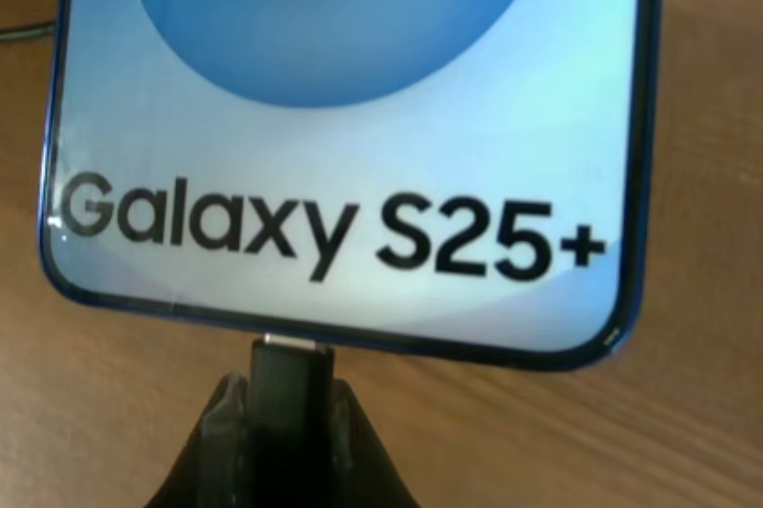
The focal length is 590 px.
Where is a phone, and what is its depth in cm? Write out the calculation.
Location: (348, 135)
Edge pixels: (53, 82), (652, 121)
Apparent size = sqrt((652 - 53)^2 + (121 - 82)^2) = 600 px
Physical size: about 7.7 cm
Depth = focal length * physical size / apparent size = 590 * 7.7 / 600 = 7.6 cm
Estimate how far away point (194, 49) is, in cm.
7.9
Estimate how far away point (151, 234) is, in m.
0.08
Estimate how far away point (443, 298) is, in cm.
6.8
